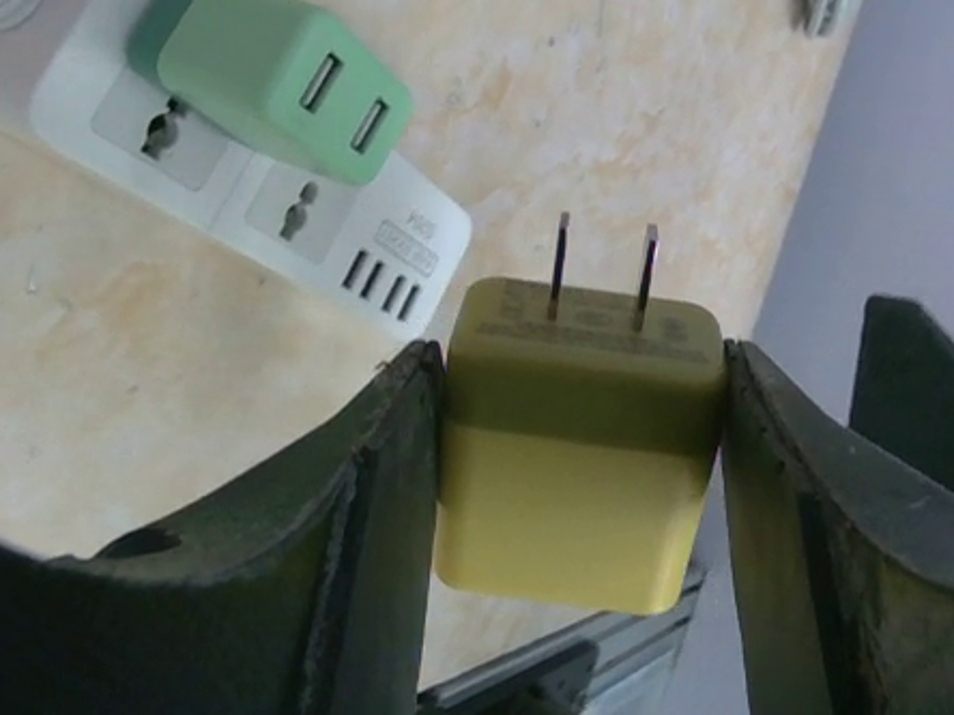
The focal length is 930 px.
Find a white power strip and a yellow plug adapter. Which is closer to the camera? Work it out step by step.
White power strip: at (233, 166), depth ≈ 22.8 cm
Yellow plug adapter: at (574, 434), depth ≈ 13.1 cm
Depths: 13.1 < 22.8
Closer to the camera: yellow plug adapter
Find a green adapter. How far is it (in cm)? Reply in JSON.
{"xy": [276, 80], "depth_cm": 17.5}
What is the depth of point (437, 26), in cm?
32.2
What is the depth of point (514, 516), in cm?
13.7
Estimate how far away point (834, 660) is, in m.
0.075
